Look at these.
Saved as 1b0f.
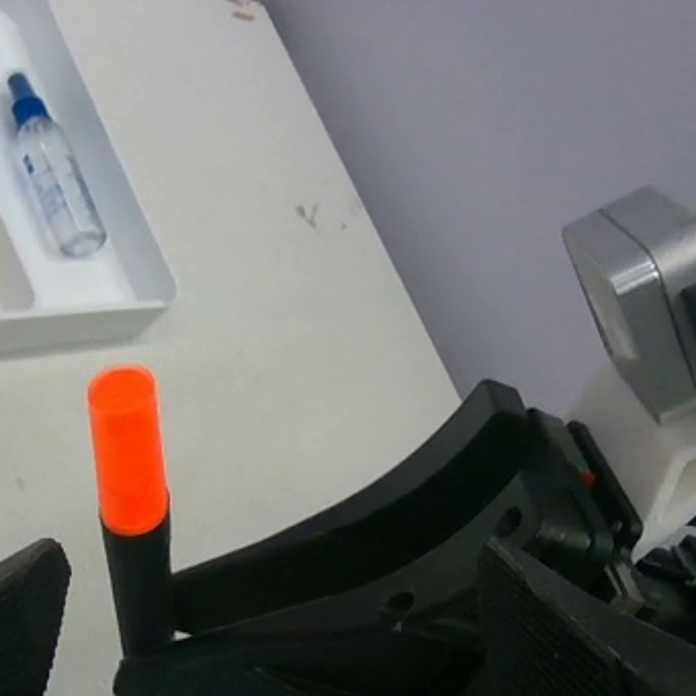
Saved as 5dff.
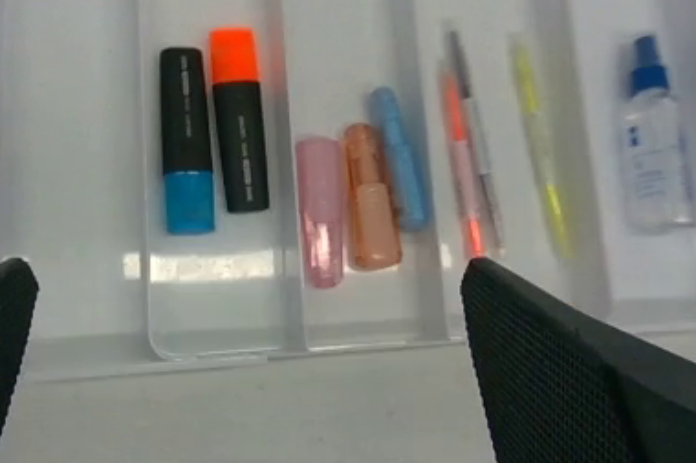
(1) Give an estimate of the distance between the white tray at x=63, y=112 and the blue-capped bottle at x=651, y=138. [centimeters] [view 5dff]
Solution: 36.2 cm
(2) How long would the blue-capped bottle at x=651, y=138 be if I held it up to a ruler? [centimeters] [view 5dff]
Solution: 12.9 cm
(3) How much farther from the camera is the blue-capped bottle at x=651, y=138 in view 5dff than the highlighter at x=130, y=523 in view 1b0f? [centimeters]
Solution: 26.2 cm
